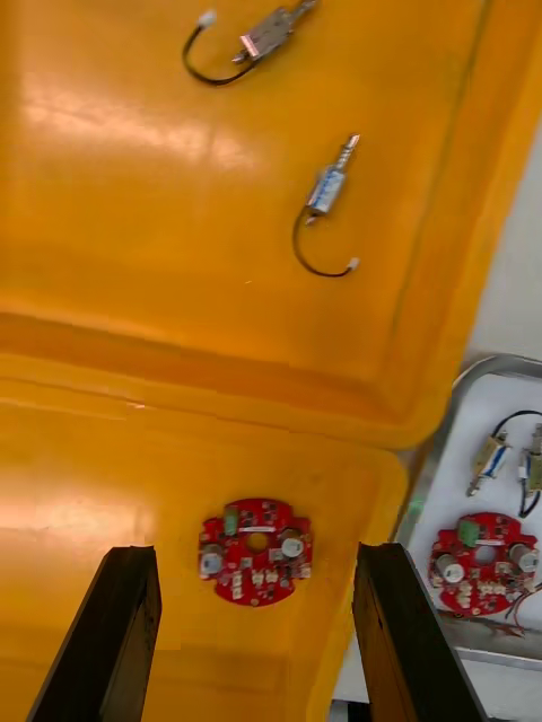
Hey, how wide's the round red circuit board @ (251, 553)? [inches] 3.5in.
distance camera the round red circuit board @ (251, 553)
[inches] 13.9in.
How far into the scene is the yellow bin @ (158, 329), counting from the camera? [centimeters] 31.3cm.
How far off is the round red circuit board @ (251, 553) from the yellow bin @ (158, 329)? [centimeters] 19.3cm.
